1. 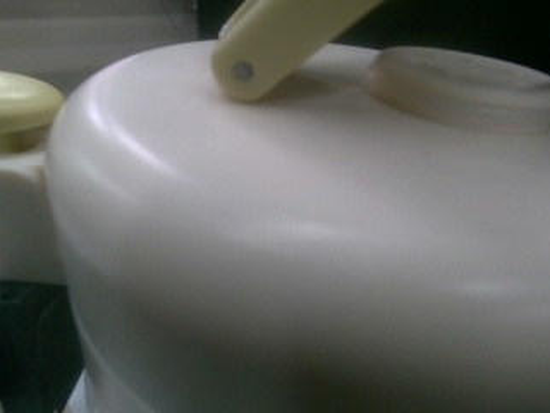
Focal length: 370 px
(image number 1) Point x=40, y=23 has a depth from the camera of 107.3 centimeters.
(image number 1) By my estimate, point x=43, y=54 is 111.5 centimeters from the camera.
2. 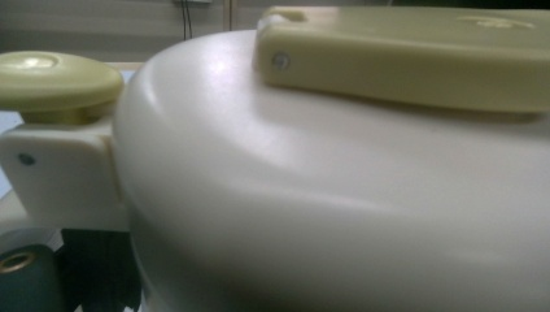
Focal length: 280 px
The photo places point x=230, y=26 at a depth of 134.6 centimeters.
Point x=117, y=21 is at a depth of 116.7 centimeters.
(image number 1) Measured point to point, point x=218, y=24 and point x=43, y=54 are 55.9 centimeters apart.
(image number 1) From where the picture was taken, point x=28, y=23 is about 105.2 centimeters away.
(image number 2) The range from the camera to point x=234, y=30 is 136.7 centimeters.
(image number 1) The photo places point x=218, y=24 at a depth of 115.1 centimeters.
